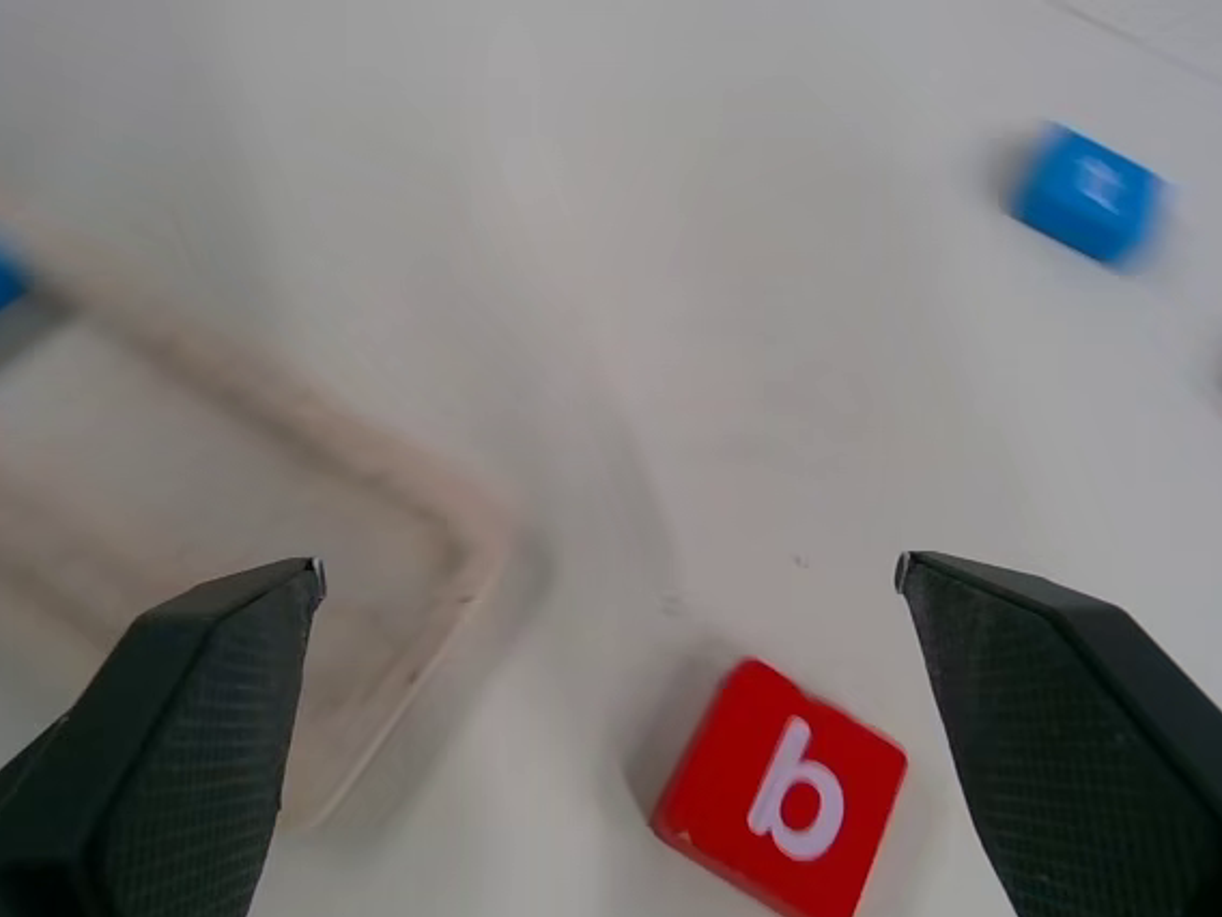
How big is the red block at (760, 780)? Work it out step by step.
Actual span ≈ 3.2 cm
Edge pixels: (692, 740), (877, 850)
Span in pixels = √((877 - 692)² + (850 - 740)²) = 215 px
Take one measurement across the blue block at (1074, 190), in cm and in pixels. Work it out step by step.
Actual span ≈ 3.2 cm
Edge pixels: (1030, 168), (1151, 229)
Span in pixels = √((1151 - 1030)² + (229 - 168)²) = 136 px
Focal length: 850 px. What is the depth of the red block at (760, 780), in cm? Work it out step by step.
Distance = focal length · actual span / span in pixels = 850 · 3.2 / 215 = 12.7 cm
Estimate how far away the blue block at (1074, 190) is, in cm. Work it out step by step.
Distance = focal length · actual span / span in pixels = 850 · 3.2 / 136 = 20.0 cm
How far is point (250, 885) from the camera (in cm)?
8.1
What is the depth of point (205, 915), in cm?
7.0
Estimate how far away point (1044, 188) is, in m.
0.202
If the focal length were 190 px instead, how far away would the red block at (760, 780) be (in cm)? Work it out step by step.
Distance = focal length · actual span / span in pixels = 190 · 3.2 / 215 = 2.8 cm
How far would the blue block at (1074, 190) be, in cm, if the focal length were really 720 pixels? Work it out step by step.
Distance = focal length · actual span / span in pixels = 720 · 3.2 / 136 = 16.9 cm
